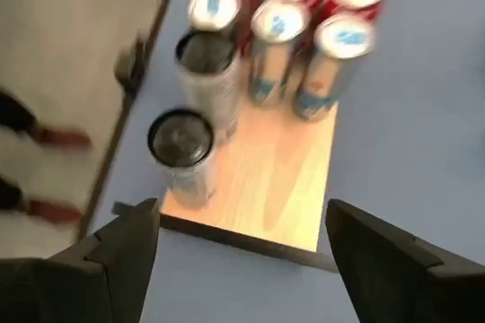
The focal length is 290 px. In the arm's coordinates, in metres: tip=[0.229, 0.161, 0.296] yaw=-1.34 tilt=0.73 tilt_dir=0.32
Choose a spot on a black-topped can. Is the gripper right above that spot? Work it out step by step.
Black-topped can: at (180, 135)
Going straight down, the gripper lands at: (245, 256)
Offset right in the picture ≈ -0.051 m
Offset up in the picture ≈ 0.082 m
Picture right, in the arm's axes = (cos(yaw), sin(yaw)) = (cos(-1.34), sin(-1.34)) = (0.229, -0.973)
Picture up, in the arm's axes = (-sin(yaw), cos(yaw)) = (0.973, 0.229)
Move = offset right × picture right + offset up × picture up = -0.051 × (0.229, -0.973) + 0.082 × (0.973, 0.229) = (0.068, 0.068) m
Goal = tip + move = (0.229, 0.161) + (0.068, 0.068) = (0.297, 0.229) m
Distance to move = √(0.068² + 0.068²) = 0.096 m
Lined up (within 0.02 m)? 0.096 ≥ 0.02, so no
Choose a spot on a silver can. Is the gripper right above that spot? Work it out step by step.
Silver can: at (344, 36)
Going straight down, the gripper lands at: (245, 256)
Offset right in the picture ≈ 0.101 m
Offset up in the picture ≈ 0.193 m
Picture right, in the arm's axes = (cos(yaw), sin(yaw)) = (cos(-1.34), sin(-1.34)) = (0.229, -0.973)
Picture up, in the arm's axes = (-sin(yaw), cos(yaw)) = (0.973, 0.229)
Move = offset right × picture right + offset up × picture up = 0.101 × (0.229, -0.973) + 0.193 × (0.973, 0.229) = (0.211, -0.054) m
Goal = tip + move = (0.229, 0.161) + (0.211, -0.054) = (0.440, 0.107) m
Distance to move = √(0.211² + (-0.054)²) = 0.218 m
Lined up (within 0.02 m)? 0.218 ≥ 0.02, so no
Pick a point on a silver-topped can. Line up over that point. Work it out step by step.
Silver-topped can: at (212, 13)
Going straight down, the gripper lands at: (245, 256)
Offset right in the picture ≈ -0.027 m
Offset up in the picture ≈ 0.224 m
Picture right, in the arm's axes = (cos(yaw), sin(yaw)) = (cos(-1.34), sin(-1.34)) = (0.229, -0.973)
Picture up, in the arm's axes = (-sin(yaw), cos(yaw)) = (0.973, 0.229)
Move = offset right × picture right + offset up × picture up = -0.027 × (0.229, -0.973) + 0.224 × (0.973, 0.229) = (0.212, 0.078) m
Goal = tip + move = (0.229, 0.161) + (0.212, 0.078) = (0.441, 0.239) m
Distance to move = √(0.212² + 0.078²) = 0.226 m
Already lined up (within 0.02 m)? 0.226 ≥ 0.02, so no
